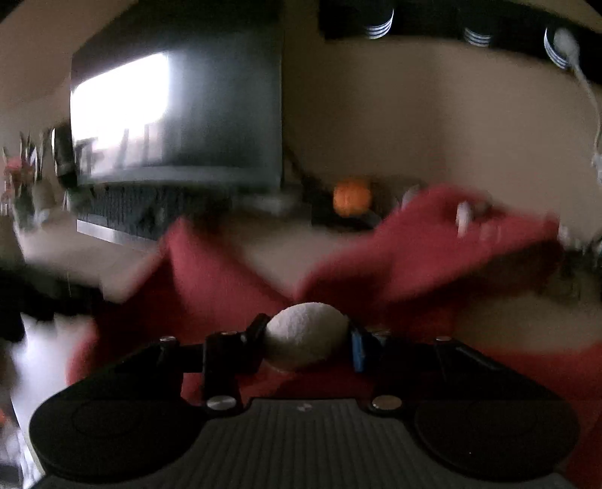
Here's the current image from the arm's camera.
Tell me: the spot at x=68, y=171 or the spot at x=467, y=123, which is nearer the camera?

the spot at x=467, y=123

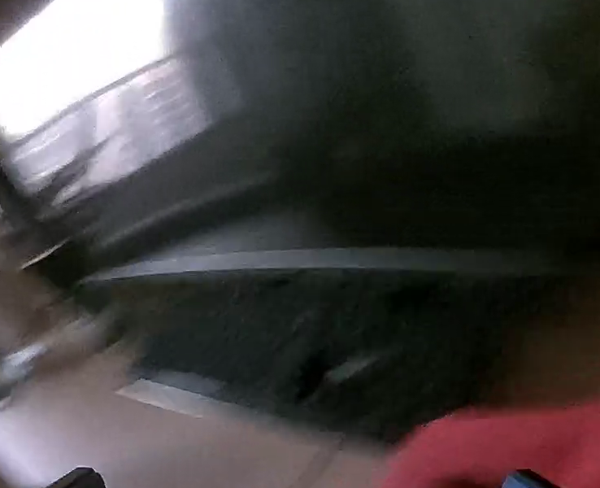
Tell me: the spot at x=206, y=300 or the spot at x=63, y=291, which is nearer the camera?

the spot at x=206, y=300

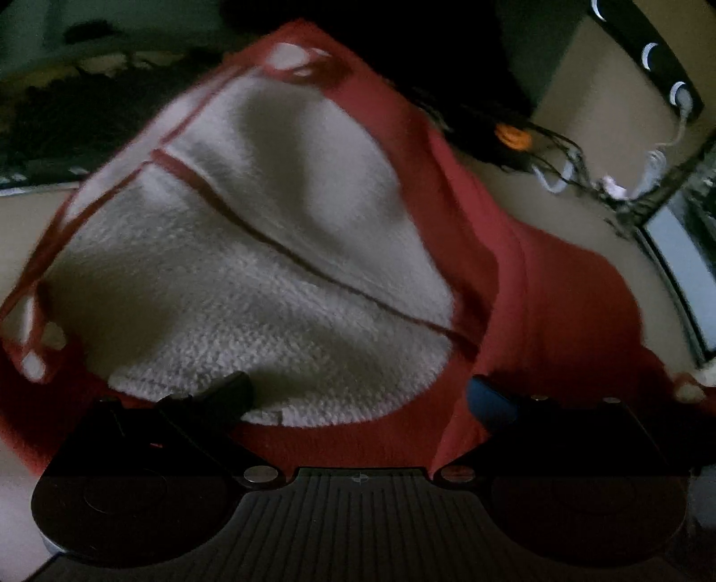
Tell me: the spot at x=599, y=124 or the spot at x=172, y=36, which is nearer the camera?

the spot at x=172, y=36

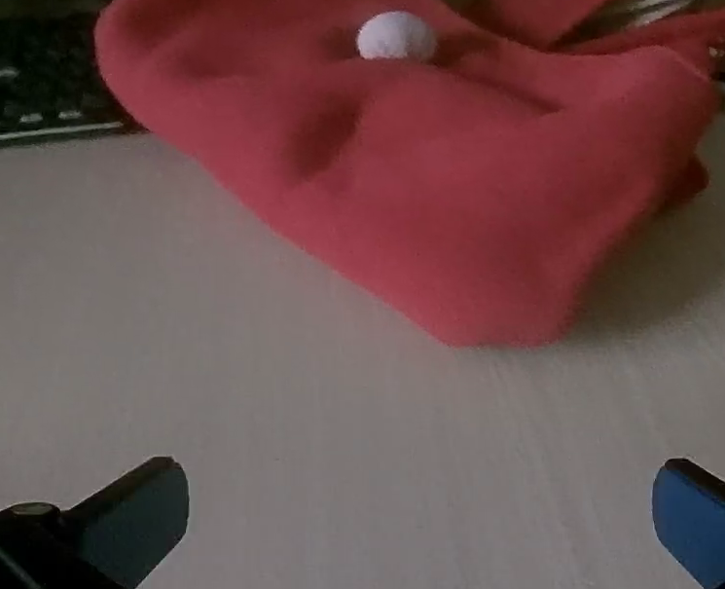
Tell me: the spot at x=529, y=350 or the spot at x=99, y=464, which is nearer the camera?

the spot at x=99, y=464

